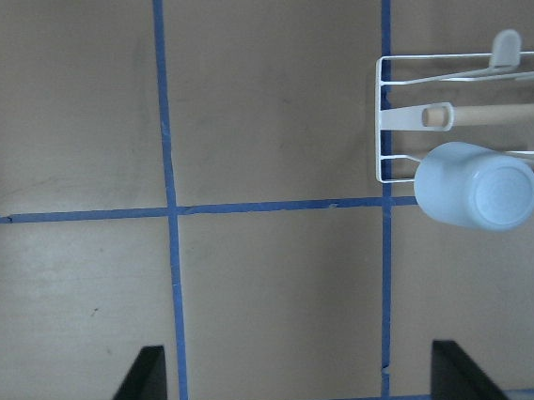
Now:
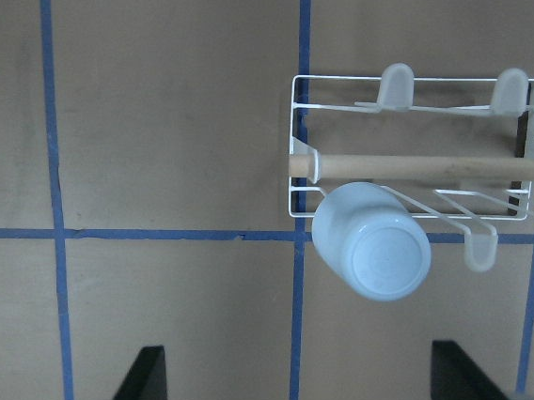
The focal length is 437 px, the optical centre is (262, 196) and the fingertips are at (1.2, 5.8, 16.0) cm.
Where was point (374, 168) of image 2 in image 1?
[499, 114]
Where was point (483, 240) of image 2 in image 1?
out of view
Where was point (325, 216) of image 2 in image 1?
[432, 169]
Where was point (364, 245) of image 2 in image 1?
[484, 183]
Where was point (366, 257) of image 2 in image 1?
[486, 193]
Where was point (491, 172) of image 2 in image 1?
out of view
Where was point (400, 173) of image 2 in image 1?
[518, 118]
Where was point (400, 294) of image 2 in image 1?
[514, 224]
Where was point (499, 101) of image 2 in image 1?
out of view
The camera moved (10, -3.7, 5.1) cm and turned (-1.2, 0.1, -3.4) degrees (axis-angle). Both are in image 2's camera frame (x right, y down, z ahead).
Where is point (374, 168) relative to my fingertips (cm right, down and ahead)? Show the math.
In image 1: (499, 114)
Lens distortion: small
Without the rotation = (499, 114) rotated by (1.2, -0.1, 3.4) degrees = (504, 119)
Shift in x = 504 − 374 = 130 px
Pixels from centre = 504 − 262 = 242 px
Depth = (focal length × move right − pixels from centre × move ahead) ÷ shift = (437 × 10 − 242 × 5.1) ÷ 130 = (4370 − 1234.2) ÷ 130 = 3135.8 ÷ 130 = 24.1 cm
Right of the camera = (x − centre x) × depth ÷ focal length = (374 − 262) × 24.1 ÷ 437 = 6.2 cm
Down from the camera = (y − centre y) × depth ÷ focal length = (168 − 196) × 24.1 ÷ 437 = -1.5 cm
Offset = (right, down, depth) − fingertips = (6.2, -1.5, 24.1) − (1.2, 5.8, 16.0) = (5.0, -7.3, 8.1) cm
If I closed now, would that point be between the fingertips? no
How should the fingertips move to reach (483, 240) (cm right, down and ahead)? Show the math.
In image 1: out of view, so can't triangulate
Depth ≈ 27.3 cm
Right of the camera = (x − centre x) × depth ÷ focal length = (483 − 262) × 27.3 ÷ 437 = 13.8 cm
Down from the camera = (y − centre y) × depth ÷ focal length = (240 − 196) × 27.3 ÷ 437 = 2.7 cm
Offset = (right, down, depth) − fingertips = (13.8, 2.7, 27.3) − (1.2, 5.8, 16.0) = (12.6, -3.1, 11.3) cm
If I closed now, would that point be between the fingertips? no
